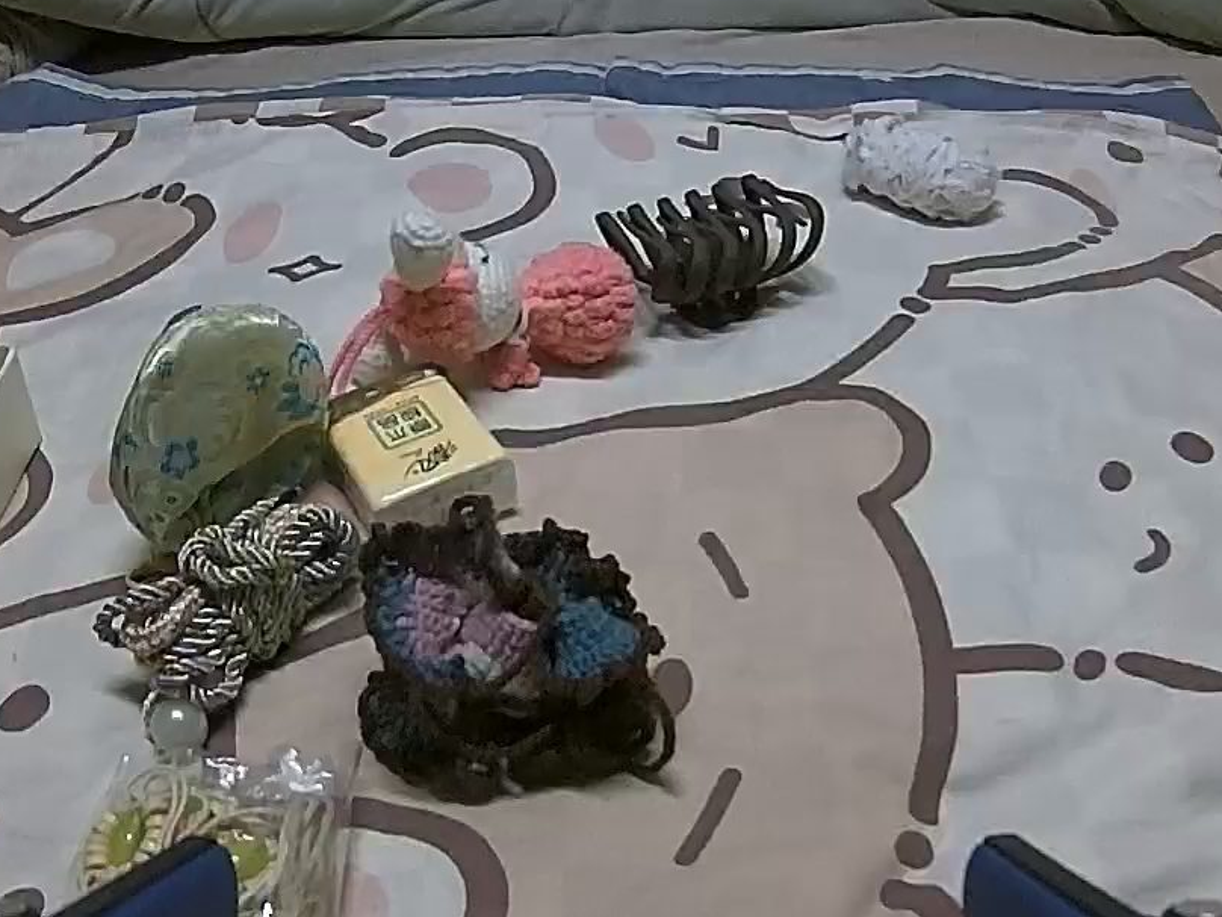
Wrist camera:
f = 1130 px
Estimate the dark crocheted scrunchie's real width, not how big it looks in the image.
79mm
How far would I have to move to get from the dark crocheted scrunchie at 522,646 to the plastic bag at 279,816 in a straight line?
83mm
Find the depth of the plastic bag.
297mm
